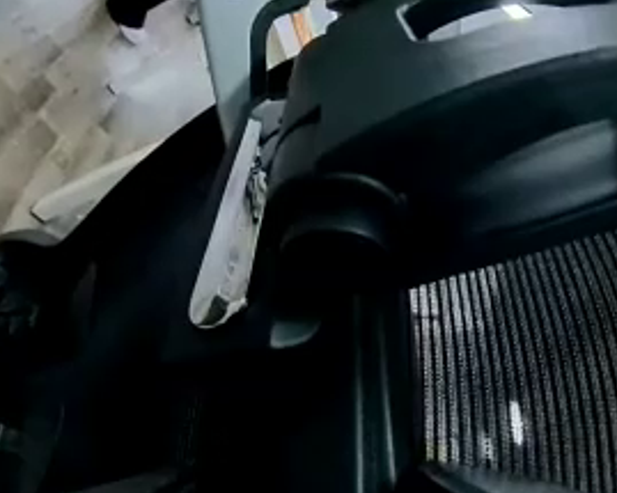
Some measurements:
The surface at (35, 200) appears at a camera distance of 1.14 m.
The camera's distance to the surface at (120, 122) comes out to 1.65 m.
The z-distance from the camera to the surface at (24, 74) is 1.14 m.
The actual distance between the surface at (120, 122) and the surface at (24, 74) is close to 0.55 m.
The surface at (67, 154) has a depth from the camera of 1.32 m.
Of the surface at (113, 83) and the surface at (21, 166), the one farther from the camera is the surface at (113, 83).
